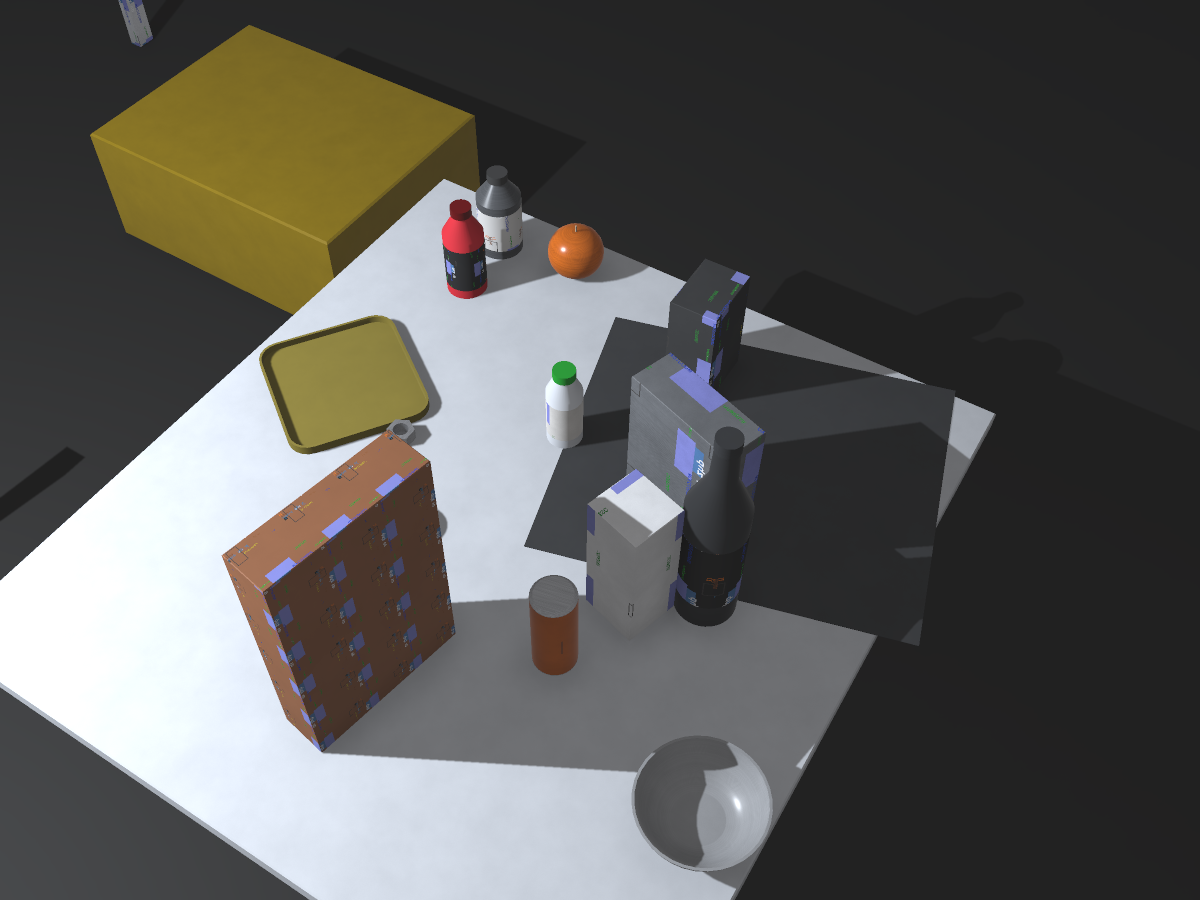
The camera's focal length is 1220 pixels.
Q1. Is the bottle at (464, 252) in excess of 3.5 meters from the lens? (yes/no)
A1. no

Q2. How far is the tray at (342, 383) from me, looking through this camera? A rough figure will do.
A2. 1.7 meters

Q3. Q: distance between the tray at (342, 383) and the bowl at (702, 803)? A rough figure will do.
A3. 0.7 meters

Q4. Would you say the bowl at (702, 803) sits under 0.8 meters away from the camera? (yes/no)
A4. no

